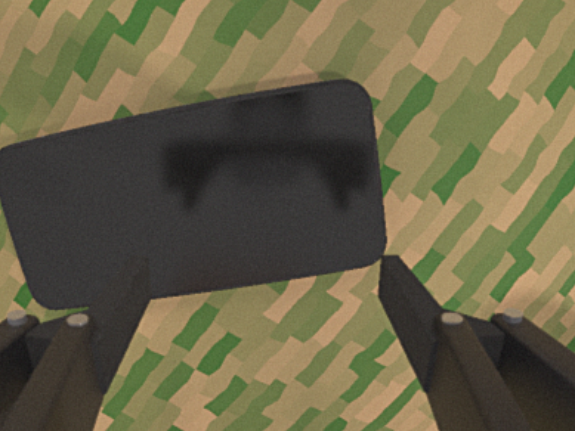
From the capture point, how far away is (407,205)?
0.190 metres

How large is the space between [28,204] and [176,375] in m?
0.102

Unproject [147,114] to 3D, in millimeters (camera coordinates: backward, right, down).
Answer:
(-168, -51, -37)

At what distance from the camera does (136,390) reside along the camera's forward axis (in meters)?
0.213

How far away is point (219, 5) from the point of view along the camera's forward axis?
0.536 ft

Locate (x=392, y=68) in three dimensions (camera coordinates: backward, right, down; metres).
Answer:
(-0.173, 0.040, -0.056)

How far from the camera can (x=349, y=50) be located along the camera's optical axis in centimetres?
17.1

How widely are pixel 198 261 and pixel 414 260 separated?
9.0 centimetres

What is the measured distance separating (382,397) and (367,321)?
4.6cm

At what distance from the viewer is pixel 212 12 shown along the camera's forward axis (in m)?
0.164

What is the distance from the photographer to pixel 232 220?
0.591ft

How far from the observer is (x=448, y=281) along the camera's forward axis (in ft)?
0.661

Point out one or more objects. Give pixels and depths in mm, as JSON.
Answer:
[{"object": "phone", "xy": [200, 195], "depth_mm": 177}]

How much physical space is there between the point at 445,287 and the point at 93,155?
0.514ft

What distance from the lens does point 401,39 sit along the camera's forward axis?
17.0cm
